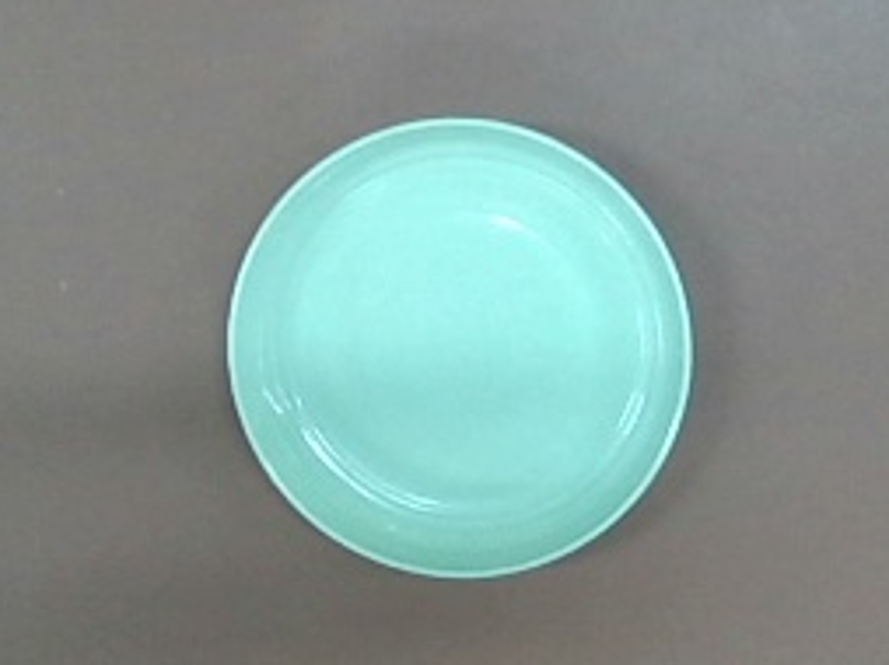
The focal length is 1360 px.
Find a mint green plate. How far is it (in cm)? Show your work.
Position in the image: (460, 313)
Edge pixels: (229, 348), (691, 348)
Size in the image = 691 - 229 = 462 px
Physical size ≈ 19.8 cm
Distance from the camera = focal length · physical size / size in the image = 1360 · 19.8 / 462 = 58.3 cm
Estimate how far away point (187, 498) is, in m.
0.62
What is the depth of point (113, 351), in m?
0.61
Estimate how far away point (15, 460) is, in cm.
61.7
